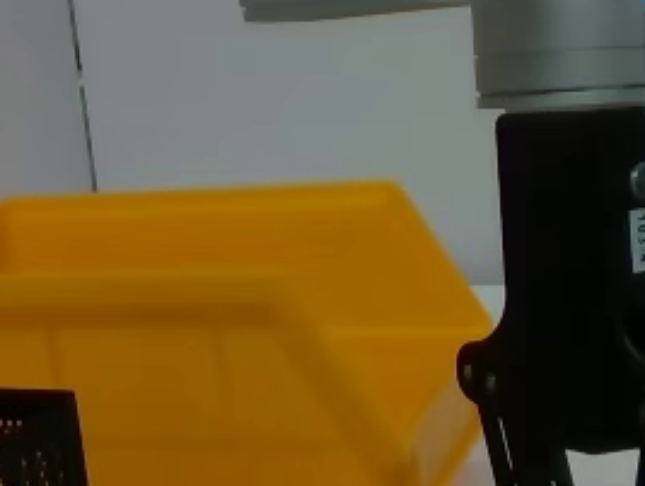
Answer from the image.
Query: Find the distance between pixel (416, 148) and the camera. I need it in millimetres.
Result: 888 millimetres
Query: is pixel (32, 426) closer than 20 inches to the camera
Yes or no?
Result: yes
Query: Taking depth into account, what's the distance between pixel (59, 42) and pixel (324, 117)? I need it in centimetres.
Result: 17.2 centimetres
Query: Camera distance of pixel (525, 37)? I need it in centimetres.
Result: 37.9 centimetres
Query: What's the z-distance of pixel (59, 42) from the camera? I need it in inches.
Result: 35.7 inches
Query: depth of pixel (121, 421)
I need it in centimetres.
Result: 50.2 centimetres
